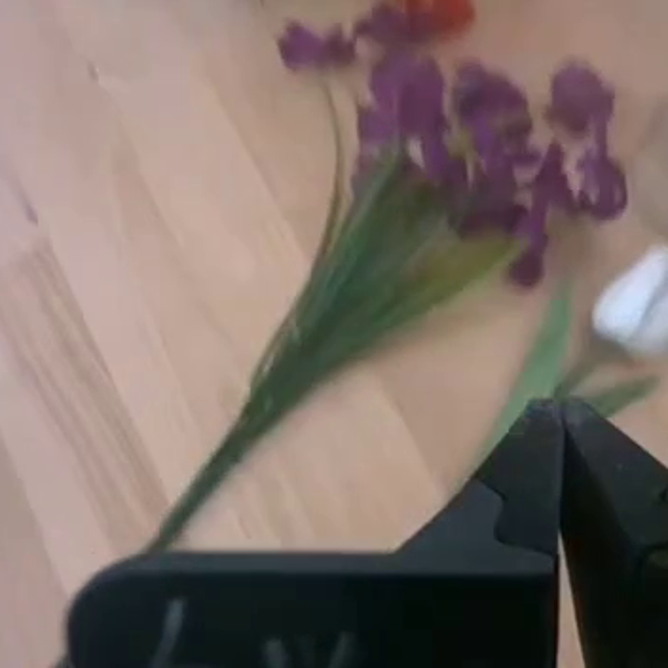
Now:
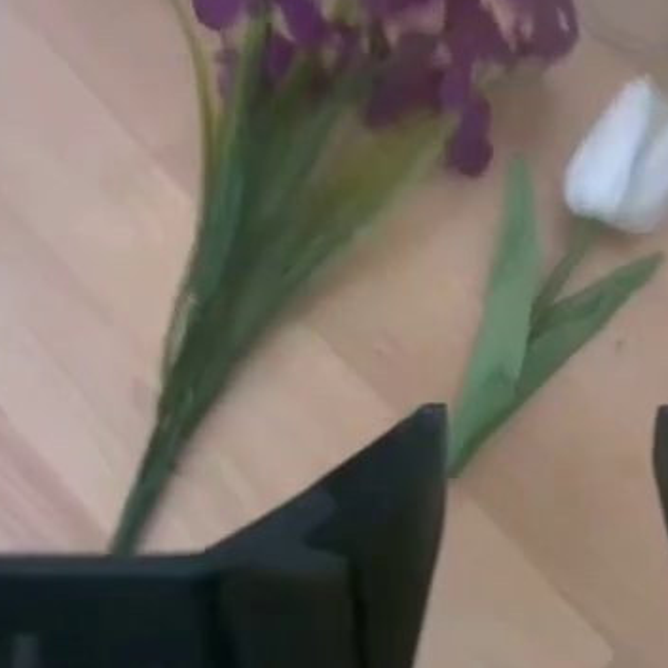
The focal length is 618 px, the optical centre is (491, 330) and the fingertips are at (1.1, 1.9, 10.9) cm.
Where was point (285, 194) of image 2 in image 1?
[387, 269]
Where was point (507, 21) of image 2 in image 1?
[577, 187]
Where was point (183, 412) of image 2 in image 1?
[258, 417]
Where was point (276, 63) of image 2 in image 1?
[400, 176]
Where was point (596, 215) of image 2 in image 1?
[612, 339]
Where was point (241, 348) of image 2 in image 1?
[317, 376]
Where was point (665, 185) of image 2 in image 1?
out of view
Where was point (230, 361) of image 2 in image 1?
[305, 384]
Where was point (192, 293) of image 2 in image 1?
[291, 328]
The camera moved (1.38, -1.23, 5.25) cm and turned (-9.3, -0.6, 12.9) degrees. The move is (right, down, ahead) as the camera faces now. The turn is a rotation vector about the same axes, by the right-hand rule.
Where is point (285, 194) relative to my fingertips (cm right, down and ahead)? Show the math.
In image 1: (387, 269)
Lens distortion: small
Corrected for the turn = (387, 269) rotated by (9.3, 0.6, -12.9) degrees = (368, 191)
Shift in x = 368 - 285 = 83 px
Pixels from centre = 368 - 491 = -123 px
Depth = (focal length * move right - pixels from centre * move ahead) / shift = (618 * 1.38 - (-123) * 5.25) / 83 = (852.84 - (-645.75)) / 83 = 1498.59 / 83 = 18.1 cm
Right of the camera = (x - centre x) * depth / focal length = (285 - 491) * 18.1 / 618 = -6.0 cm
Down from the camera = (y - centre y) * depth / focal length = (194 - 330) * 18.1 / 618 = -4.0 cm
Offset = (right, down, depth) - fingertips = (-6.0, -4.0, 18.1) - (1.1, 1.9, 10.9) = (-7.1, -5.9, 7.2) cm
Is that point where the fingertips would close? no
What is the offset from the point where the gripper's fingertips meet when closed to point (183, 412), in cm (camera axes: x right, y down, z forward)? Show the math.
In image 1: (258, 417)
Lens distortion: small
Corrected for the turn = (258, 417) rotated by (9.3, 0.6, -12.9) degrees = (283, 365)
Shift in x = 283 - 183 = 100 px
Pixels from centre = 283 - 491 = -208 px
Depth = (focal length * move right - pixels from centre * move ahead) / shift = (618 * 1.38 - (-208) * 5.25) / 100 = (852.84 - (-1092)) / 100 = 1944.84 / 100 = 19.4 cm
Right of the camera = (x - centre x) * depth / focal length = (183 - 491) * 19.4 / 618 = -9.7 cm
Down from the camera = (y - centre y) * depth / focal length = (412 - 330) * 19.4 / 618 = 2.6 cm
Offset = (right, down, depth) - fingertips = (-9.7, 2.6, 19.4) - (1.1, 1.9, 10.9) = (-10.8, 0.7, 8.5) cm
Is that point where the fingertips would close? no
